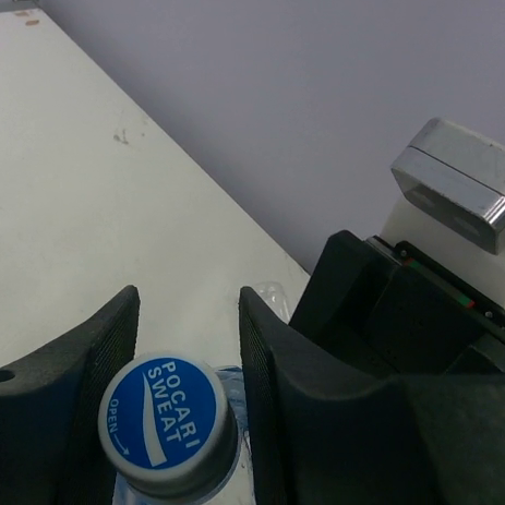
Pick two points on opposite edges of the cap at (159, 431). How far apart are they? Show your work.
Actual span: about 2.9 cm
Opposite edges: (105, 452), (228, 405)
Span in pixels = sqrt((228 - 105)^2 + (452 - 405)^2) = 132 px
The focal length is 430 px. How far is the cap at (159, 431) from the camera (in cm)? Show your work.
Depth = focal length * actual span / span in pixels = 430 * 2.9 / 132 = 9.4 cm
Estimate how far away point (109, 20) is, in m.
0.700
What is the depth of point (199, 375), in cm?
10.2
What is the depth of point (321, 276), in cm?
19.0
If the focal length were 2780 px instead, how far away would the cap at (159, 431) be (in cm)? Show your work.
Depth = focal length * actual span / span in pixels = 2780 * 2.9 / 132 = 61.1 cm
